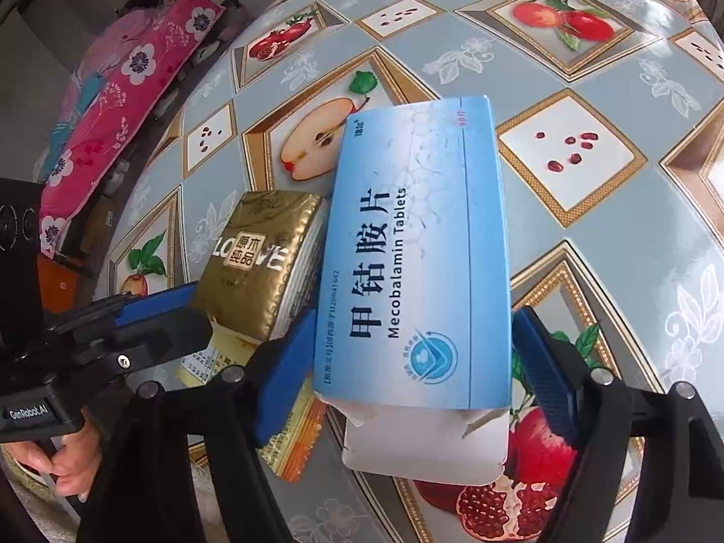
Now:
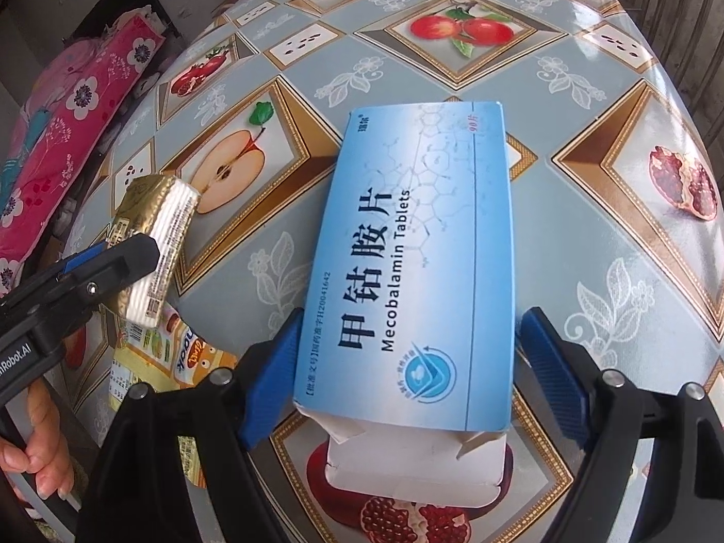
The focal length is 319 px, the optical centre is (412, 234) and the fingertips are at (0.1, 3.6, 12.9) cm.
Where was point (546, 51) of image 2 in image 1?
[645, 53]
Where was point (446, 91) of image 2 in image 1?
[560, 82]
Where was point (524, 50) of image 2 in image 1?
[626, 50]
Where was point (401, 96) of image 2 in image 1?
[515, 82]
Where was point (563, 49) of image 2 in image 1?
[660, 53]
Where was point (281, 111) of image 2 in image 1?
[386, 82]
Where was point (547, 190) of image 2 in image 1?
[653, 193]
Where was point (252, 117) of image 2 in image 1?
[353, 86]
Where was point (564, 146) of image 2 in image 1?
[669, 151]
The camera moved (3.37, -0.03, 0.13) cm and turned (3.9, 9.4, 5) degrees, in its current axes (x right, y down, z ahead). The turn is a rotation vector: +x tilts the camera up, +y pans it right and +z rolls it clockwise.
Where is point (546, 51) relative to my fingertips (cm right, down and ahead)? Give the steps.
Same point in image 1: (645, 53)
Lens distortion: too large to triangulate
Depth by eye ≈ 19.4 cm
Right of the camera ≈ 10.0 cm
Down from the camera ≈ -13.7 cm
From the fingertips = (right, down, depth) - fingertips = (10.0, -13.7, 19.4) - (0.1, 3.6, 12.9) = (9.9, -17.3, 6.5) cm
If I closed now, would that point be between the fingertips? no
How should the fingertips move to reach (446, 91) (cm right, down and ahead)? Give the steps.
Same point in image 1: (560, 82)
Lens distortion: too large to triangulate
Depth by eye ≈ 18.3 cm
Right of the camera ≈ 2.1 cm
Down from the camera ≈ -8.9 cm
From the fingertips = (right, down, depth) - fingertips = (2.1, -8.9, 18.3) - (0.1, 3.6, 12.9) = (2.0, -12.5, 5.4) cm
If I closed now, would that point be between the fingertips? no
